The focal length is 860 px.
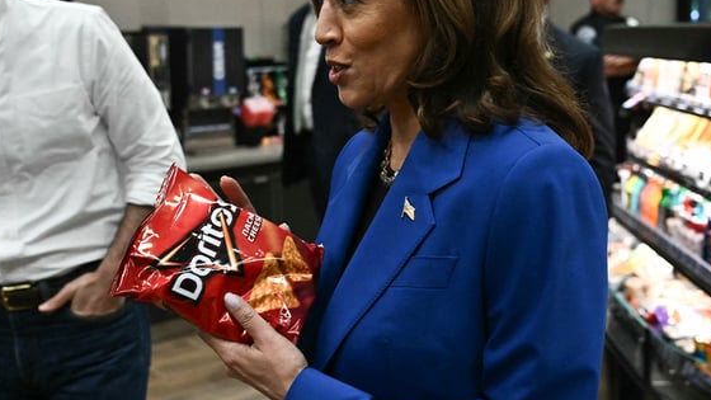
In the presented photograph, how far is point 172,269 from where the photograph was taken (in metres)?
1.18

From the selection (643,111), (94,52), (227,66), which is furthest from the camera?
(227,66)

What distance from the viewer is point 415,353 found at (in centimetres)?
110

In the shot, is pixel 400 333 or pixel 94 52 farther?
pixel 94 52

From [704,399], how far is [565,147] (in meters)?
2.06

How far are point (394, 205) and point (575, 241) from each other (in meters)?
0.26

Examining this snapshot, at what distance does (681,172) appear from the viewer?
313 centimetres

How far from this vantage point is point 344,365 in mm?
1163

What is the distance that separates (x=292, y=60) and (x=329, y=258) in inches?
124

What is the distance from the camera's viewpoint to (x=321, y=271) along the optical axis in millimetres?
1327

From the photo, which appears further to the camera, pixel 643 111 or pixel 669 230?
pixel 643 111

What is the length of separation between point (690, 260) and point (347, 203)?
2.09m

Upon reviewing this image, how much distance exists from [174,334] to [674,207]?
2976 millimetres

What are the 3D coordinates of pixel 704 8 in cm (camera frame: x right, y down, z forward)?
(302, -166, 746)

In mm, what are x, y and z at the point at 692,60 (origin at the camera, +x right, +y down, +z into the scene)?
(1081, -448, 2762)

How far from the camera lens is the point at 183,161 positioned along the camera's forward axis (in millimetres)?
2067

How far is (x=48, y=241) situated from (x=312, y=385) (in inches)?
38.0

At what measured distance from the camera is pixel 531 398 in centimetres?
104

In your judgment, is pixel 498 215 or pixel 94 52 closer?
pixel 498 215

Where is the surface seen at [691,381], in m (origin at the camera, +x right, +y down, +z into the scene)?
(1.11, 0.60, 2.89)

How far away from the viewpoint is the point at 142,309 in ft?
6.41

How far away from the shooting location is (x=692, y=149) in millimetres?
3129

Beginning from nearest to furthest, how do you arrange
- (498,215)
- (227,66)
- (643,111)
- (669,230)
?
1. (498,215)
2. (669,230)
3. (643,111)
4. (227,66)
